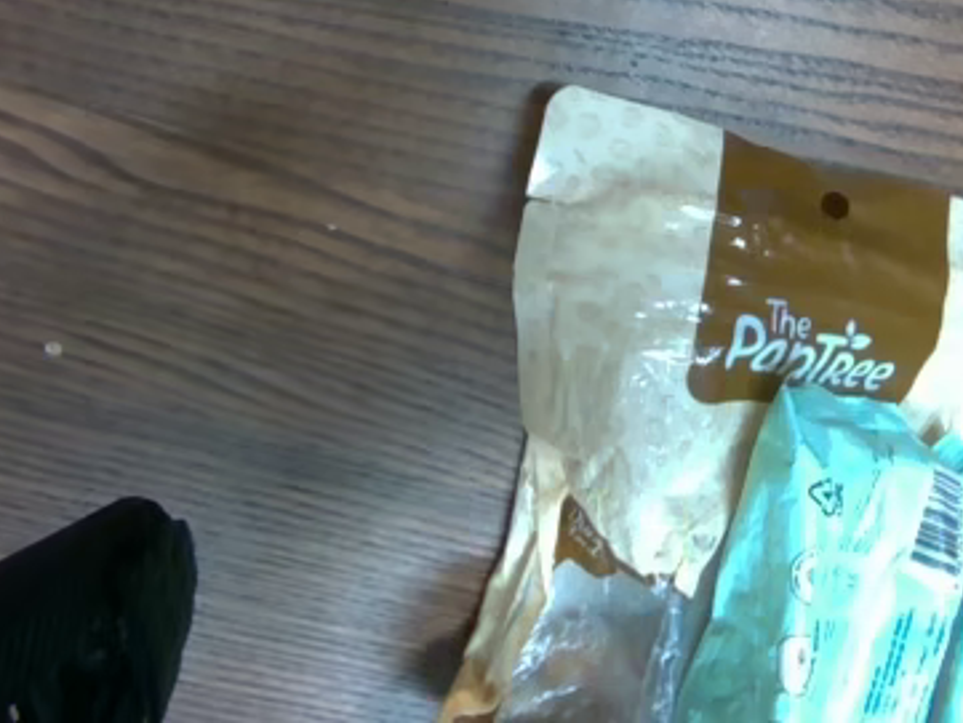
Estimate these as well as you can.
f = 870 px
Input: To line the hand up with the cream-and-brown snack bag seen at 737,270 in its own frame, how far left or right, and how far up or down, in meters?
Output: You'd move 0.032 meters to the right and 0.021 meters down.
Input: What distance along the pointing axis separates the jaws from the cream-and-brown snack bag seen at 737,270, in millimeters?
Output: 107 millimeters from the fingertips.
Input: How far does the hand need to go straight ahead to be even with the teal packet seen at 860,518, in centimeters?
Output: Around 8.2 centimeters forward.
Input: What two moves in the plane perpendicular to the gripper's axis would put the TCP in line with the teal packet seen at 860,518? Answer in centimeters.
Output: Aligning the claw with the teal packet seen at 860,518 in gripper coordinates takes 6.1 centimeters to the right and 7.3 centimeters down.
